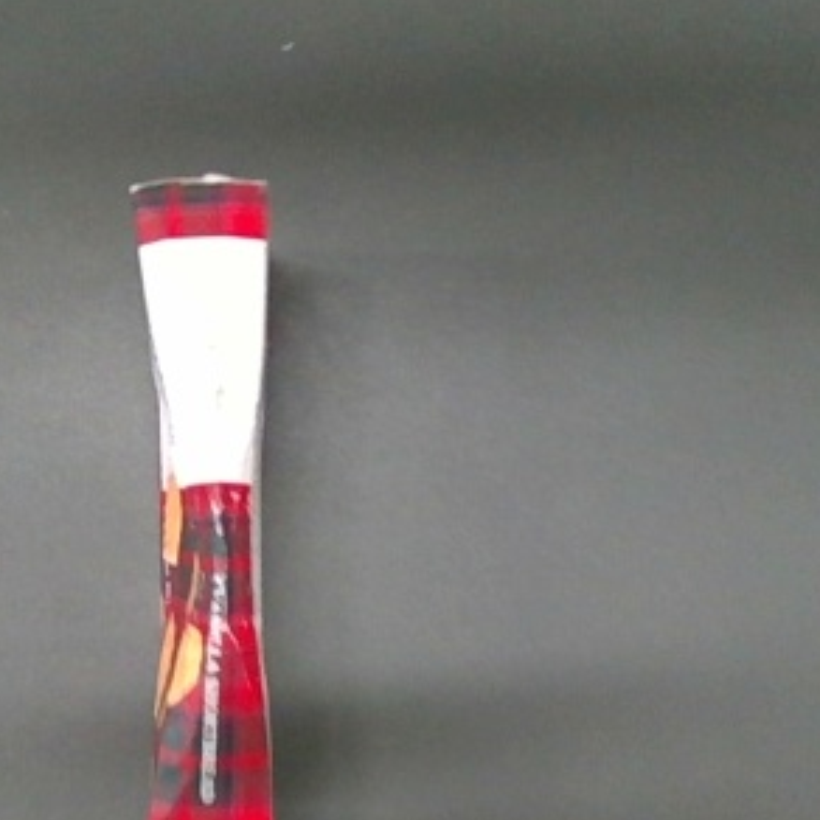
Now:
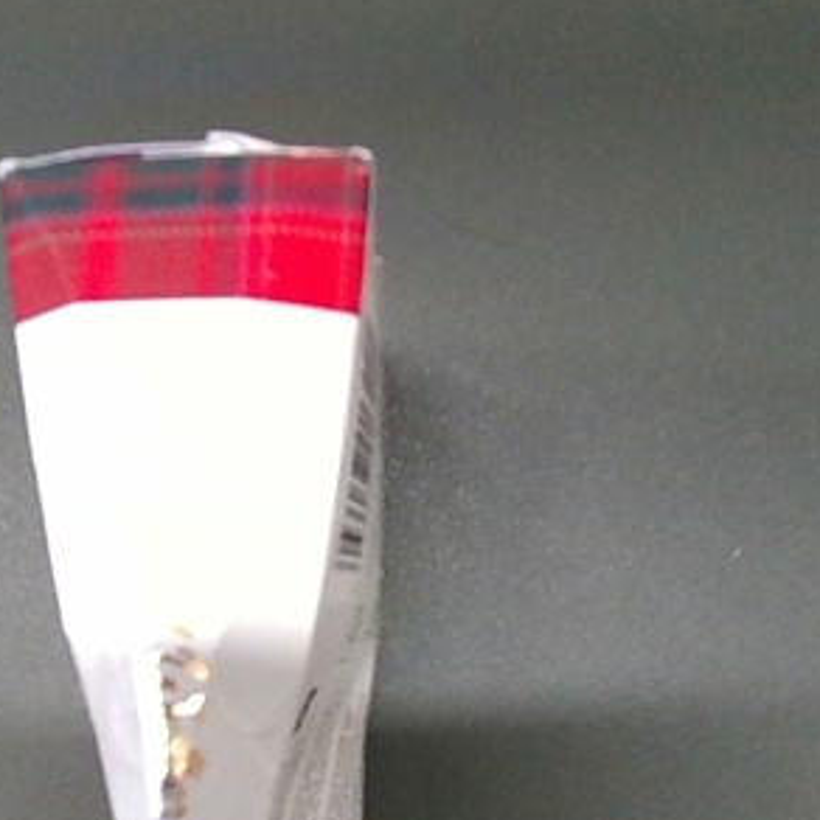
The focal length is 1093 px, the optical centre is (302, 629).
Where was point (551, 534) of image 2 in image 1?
[367, 352]
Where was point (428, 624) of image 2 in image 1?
[307, 400]
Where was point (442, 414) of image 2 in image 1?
[310, 291]
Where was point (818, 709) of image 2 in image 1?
[502, 436]
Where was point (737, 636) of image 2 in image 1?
[461, 400]
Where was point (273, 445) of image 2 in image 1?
[234, 300]
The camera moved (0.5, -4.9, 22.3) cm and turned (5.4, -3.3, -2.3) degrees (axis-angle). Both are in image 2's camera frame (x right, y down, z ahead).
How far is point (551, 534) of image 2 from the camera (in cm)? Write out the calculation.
In image 1: (367, 352)
Lens distortion: small
Without the rotation = (367, 352) rotated by (-5.4, 3.3, 2.3) degrees = (438, 462)
Parallax in x = 438 - 551 = -113 px
Pixels from centre = 438 - 302 = 136 px
Depth = (focal length · move right - pixels from centre · move ahead) / parallax = (1093 · 0.5 - 136 · 22.3) / (-113) = (546.5 - 3032.8) / (-113) = -2486.3 / (-113) = 22.0 cm
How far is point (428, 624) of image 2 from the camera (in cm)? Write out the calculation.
In image 1: (307, 400)
Lens distortion: small
Without the rotation = (307, 400) rotated by (-5.4, 3.3, 2.3) degrees = (377, 507)
Parallax in y = 507 - 624 = -117 px
Pixels from centre = 507 - 629 = -122 px
Depth = (focal length · move down - pixels from centre · move ahead) / parallax = (1093 · (-4.9) - (-122) · 22.3) / (-117) = (-5355.7 - (-2720.6)) / (-117) = -2635.1 / (-117) = 22.5 cm
